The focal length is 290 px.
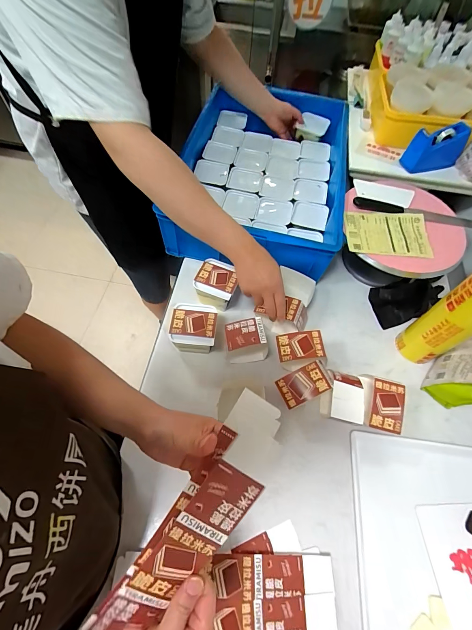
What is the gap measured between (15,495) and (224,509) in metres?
0.196

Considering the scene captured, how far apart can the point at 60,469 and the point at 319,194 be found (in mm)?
877

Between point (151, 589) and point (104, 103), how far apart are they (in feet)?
2.077

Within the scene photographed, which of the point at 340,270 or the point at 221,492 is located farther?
the point at 340,270

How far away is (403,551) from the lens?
0.501m

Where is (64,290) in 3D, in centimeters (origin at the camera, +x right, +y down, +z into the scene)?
(-105.5, -15.3, 177.5)

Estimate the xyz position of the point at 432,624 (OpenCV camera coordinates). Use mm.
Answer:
(307, 486, 455)

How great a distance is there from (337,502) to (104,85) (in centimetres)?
78.7

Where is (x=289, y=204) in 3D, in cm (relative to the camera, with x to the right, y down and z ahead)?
(15.0, -30.8, 82.4)

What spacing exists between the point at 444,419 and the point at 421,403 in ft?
0.171

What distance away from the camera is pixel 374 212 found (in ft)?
2.354

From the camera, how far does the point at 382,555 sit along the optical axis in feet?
1.630

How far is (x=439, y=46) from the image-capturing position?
0.872 m

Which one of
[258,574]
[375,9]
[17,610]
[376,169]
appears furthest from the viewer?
[375,9]

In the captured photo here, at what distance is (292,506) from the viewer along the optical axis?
533 millimetres

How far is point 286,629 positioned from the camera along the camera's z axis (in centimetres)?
44.0

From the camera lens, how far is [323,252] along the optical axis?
0.660m

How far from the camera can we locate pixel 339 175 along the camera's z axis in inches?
33.17

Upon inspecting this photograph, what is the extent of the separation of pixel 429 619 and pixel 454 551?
0.111 metres

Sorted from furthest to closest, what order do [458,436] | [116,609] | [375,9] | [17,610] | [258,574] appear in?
[375,9] > [458,436] > [258,574] > [116,609] > [17,610]

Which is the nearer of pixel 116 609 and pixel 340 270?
pixel 116 609

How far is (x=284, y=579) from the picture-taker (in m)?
0.463

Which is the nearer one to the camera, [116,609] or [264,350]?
[116,609]
